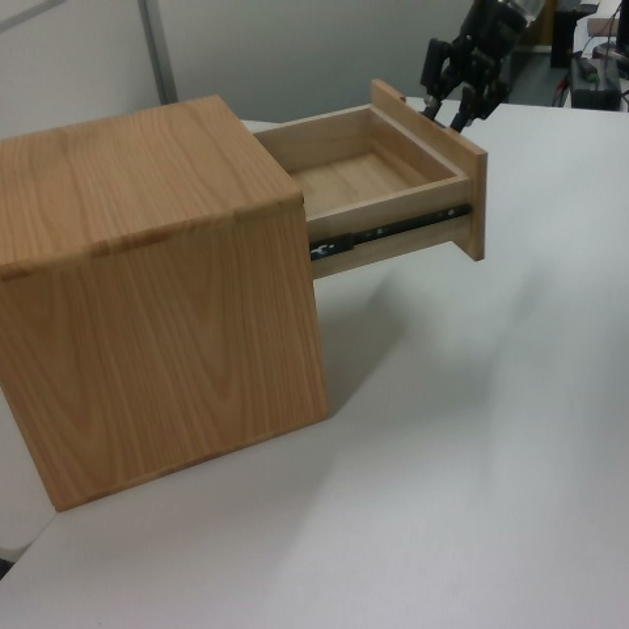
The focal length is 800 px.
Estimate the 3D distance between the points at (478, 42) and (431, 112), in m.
0.104
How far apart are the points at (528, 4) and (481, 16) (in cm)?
5.9
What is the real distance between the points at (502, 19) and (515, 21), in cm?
1.8
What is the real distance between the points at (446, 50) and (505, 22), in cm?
8.1
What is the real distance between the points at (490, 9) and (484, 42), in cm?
4.0
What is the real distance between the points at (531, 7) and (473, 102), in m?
0.137
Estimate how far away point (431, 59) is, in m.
1.032
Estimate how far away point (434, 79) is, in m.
1.029
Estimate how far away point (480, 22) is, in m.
1.017
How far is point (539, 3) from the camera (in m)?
1.013
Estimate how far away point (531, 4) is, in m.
1.006
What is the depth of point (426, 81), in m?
1.042
